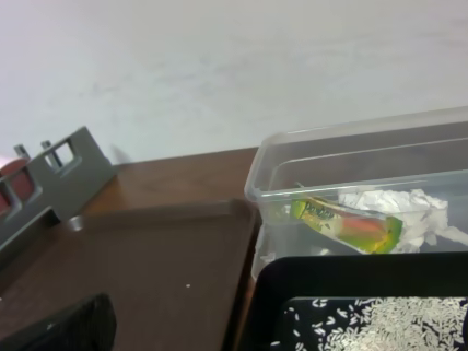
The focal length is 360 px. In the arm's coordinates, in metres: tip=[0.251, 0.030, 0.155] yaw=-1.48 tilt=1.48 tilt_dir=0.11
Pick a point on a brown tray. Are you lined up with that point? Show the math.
Brown tray: pixel (135, 285)
Going straight down, the gripper lands: below the image
Gap right in the image ≈ -0.195 m
Gap up in the image ≈ 0.208 m
Image right, in the arm's axes = (cos(yaw), sin(yaw)) = (cos(-1.48), sin(-1.48)) = (0.091, -0.996)
Image up, in the arm's axes = (-sin(yaw), cos(yaw)) = (0.996, 0.091)
Move = gap right × image right + gap up × image up = -0.195 × (0.091, -0.996) + 0.208 × (0.996, 0.091) = (0.189, 0.213) m
Goal = tip + move = (0.251, 0.030) + (0.189, 0.213) = (0.440, 0.243) m
Length of the move = √(0.189² + 0.213²) = 0.285 m
Lined up (within 0.02 m)? 0.285 ≥ 0.02, so no
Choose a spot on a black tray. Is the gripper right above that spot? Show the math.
Black tray: pixel (299, 278)
Going straight down, the gripper lands: below the image
Gap right in the image ≈ -0.020 m
Gap up in the image ≈ 0.169 m
Image right, in the arm's axes = (cos(yaw), sin(yaw)) = (cos(-1.48), sin(-1.48)) = (0.091, -0.996)
Image up, in the arm's axes = (-sin(yaw), cos(yaw)) = (0.996, 0.091)
Move = gap right × image right + gap up × image up = -0.020 × (0.091, -0.996) + 0.169 × (0.996, 0.091) = (0.167, 0.035) m
Goal = tip + move = (0.251, 0.030) + (0.167, 0.035) = (0.418, 0.065) m
Length of the move = √(0.167² + 0.035²) = 0.171 m
Lined up (within 0.02 m)? 0.171 ≥ 0.02, so no
